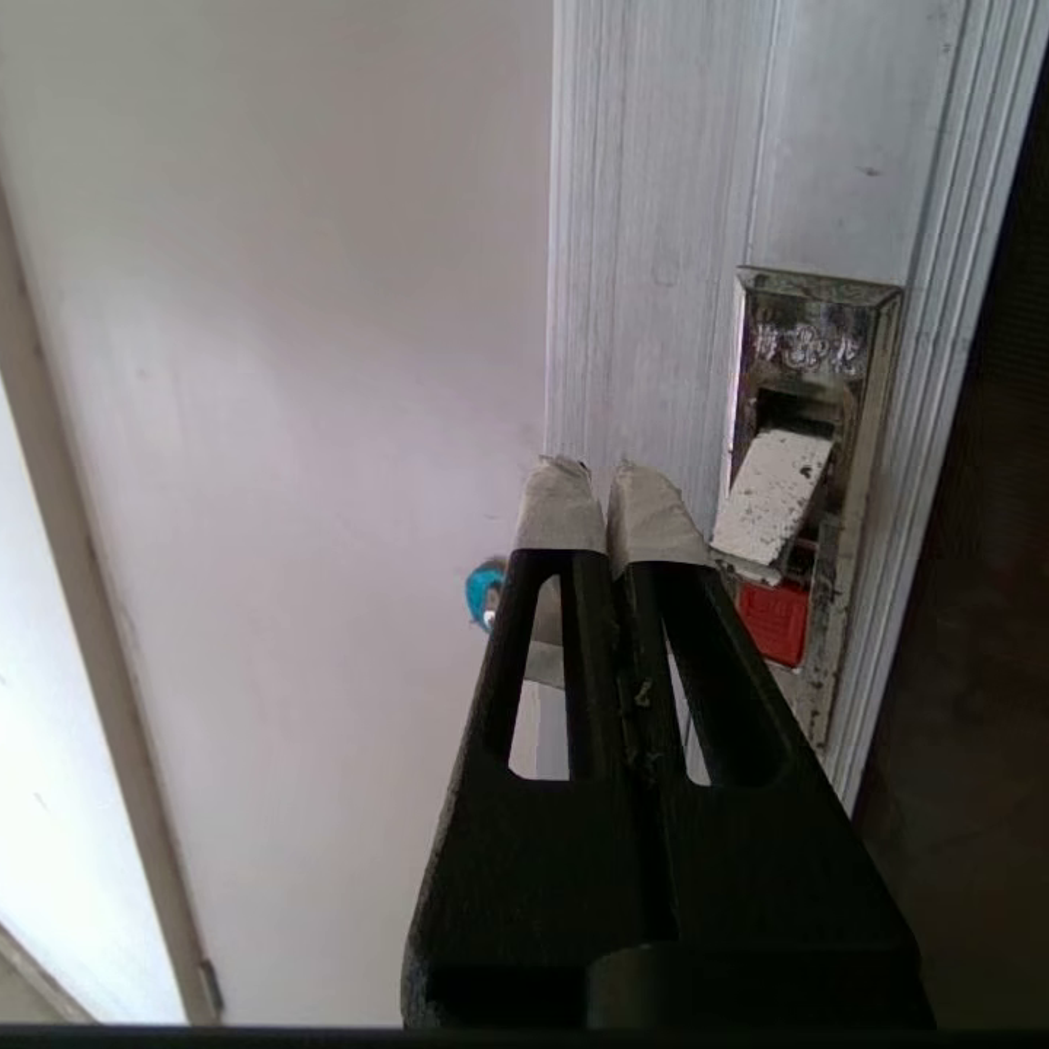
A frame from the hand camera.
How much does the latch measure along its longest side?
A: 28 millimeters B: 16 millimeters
A: 28 millimeters
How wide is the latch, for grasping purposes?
14 millimeters.
